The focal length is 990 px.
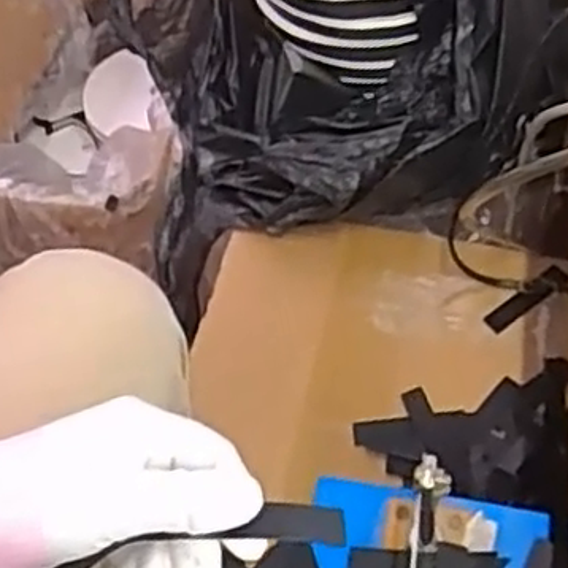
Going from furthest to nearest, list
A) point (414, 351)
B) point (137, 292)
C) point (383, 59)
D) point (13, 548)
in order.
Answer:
point (383, 59), point (414, 351), point (137, 292), point (13, 548)

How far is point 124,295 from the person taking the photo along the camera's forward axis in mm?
591

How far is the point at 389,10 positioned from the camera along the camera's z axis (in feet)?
2.436

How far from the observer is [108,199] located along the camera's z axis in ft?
3.161

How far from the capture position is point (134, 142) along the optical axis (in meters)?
1.109

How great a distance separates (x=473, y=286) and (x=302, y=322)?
12.6cm

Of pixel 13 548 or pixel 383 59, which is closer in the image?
pixel 13 548

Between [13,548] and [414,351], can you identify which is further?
[414,351]

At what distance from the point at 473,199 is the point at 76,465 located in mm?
279

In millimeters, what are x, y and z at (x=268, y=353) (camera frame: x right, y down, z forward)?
(-10, 47, 702)

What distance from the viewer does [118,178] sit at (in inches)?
38.59

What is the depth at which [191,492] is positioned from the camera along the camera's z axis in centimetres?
40.6

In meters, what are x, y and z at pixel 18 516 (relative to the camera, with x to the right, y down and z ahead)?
(-0.099, 0.085, 0.383)

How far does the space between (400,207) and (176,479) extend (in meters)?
0.365

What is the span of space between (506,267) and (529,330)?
0.180 feet

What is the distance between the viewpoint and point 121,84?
133.1 centimetres

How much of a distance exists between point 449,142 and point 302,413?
0.213 m

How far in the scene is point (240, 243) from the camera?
75.0 cm

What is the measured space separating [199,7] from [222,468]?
58.1 cm

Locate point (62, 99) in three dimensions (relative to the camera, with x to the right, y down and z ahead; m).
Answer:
(-0.300, -0.251, 1.327)

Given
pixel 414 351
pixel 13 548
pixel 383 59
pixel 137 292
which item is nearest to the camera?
pixel 13 548

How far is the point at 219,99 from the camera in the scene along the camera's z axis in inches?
31.67
